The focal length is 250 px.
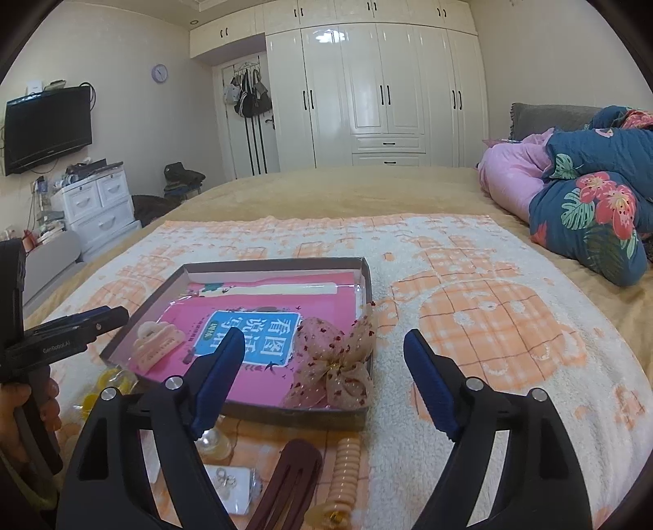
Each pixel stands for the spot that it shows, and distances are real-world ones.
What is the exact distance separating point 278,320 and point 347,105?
8.521ft

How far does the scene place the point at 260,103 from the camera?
260.6cm

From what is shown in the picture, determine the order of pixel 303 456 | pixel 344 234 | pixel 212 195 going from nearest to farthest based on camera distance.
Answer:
pixel 303 456 < pixel 344 234 < pixel 212 195

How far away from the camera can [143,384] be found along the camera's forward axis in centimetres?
18.4

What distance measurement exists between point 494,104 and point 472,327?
2.88m

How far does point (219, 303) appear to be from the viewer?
0.34 meters

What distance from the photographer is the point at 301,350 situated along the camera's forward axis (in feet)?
0.73

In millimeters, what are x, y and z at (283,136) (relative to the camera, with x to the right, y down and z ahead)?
(-446, -1426, 2431)

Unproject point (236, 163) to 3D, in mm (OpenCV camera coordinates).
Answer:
(-1234, -1465, 3148)

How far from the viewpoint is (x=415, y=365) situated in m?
0.10

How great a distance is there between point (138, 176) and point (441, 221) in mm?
2361

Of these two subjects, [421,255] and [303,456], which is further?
[421,255]

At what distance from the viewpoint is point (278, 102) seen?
2237 mm

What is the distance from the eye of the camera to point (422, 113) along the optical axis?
2114 millimetres

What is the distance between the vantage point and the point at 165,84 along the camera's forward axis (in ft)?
5.56

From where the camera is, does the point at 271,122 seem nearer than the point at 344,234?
No

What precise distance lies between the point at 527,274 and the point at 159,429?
1.540 feet

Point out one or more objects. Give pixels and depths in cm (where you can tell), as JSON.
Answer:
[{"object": "coil tie", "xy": [345, 469]}, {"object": "brown clip", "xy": [292, 477], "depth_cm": 12.6}, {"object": "mesh bow", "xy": [335, 361]}]
